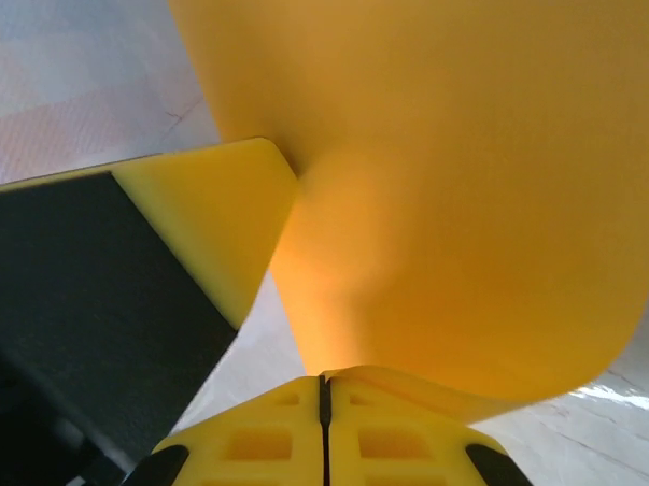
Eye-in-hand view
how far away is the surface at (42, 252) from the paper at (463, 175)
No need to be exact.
7 centimeters
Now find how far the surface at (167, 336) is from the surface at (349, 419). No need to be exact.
3 centimeters
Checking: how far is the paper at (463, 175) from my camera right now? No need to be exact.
8 centimeters
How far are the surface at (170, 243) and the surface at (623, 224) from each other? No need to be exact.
7 centimeters
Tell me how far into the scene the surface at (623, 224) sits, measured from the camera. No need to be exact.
6 centimeters
